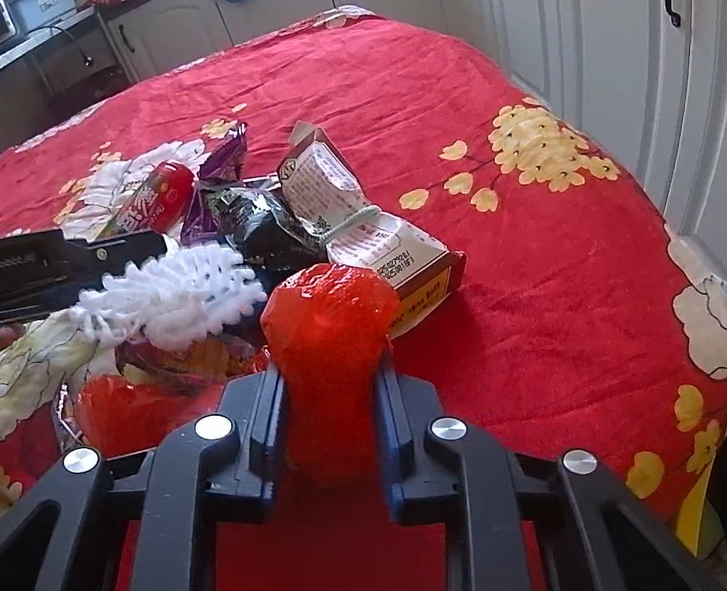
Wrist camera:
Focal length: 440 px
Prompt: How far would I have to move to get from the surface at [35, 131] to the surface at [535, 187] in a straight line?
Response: Roughly 1.72 m.

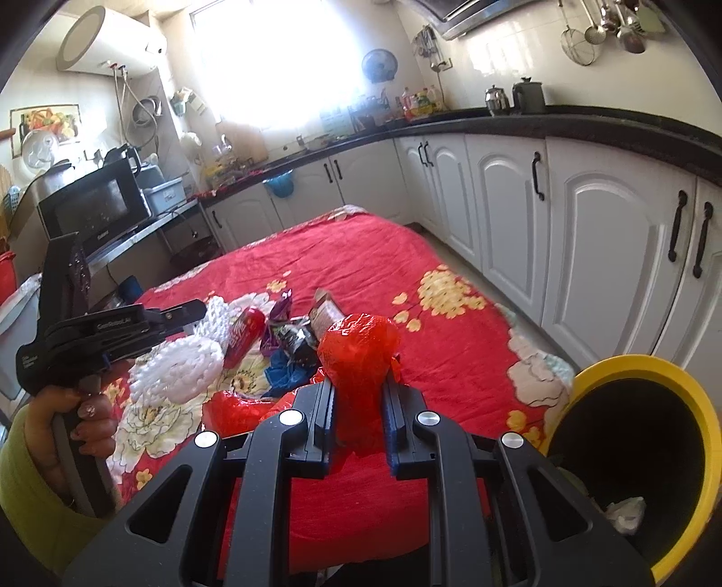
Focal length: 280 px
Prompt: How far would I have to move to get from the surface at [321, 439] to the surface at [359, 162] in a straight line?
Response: Roughly 1.72 m.

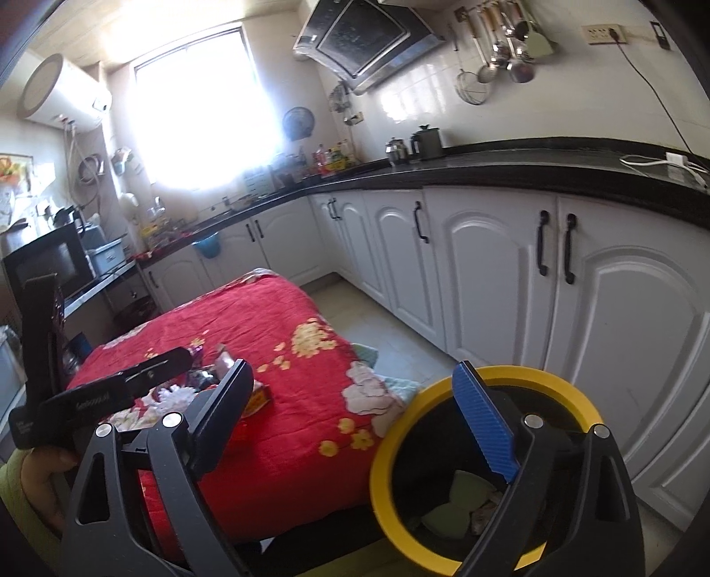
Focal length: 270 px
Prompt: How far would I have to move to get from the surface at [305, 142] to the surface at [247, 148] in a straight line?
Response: Roughly 0.50 m.

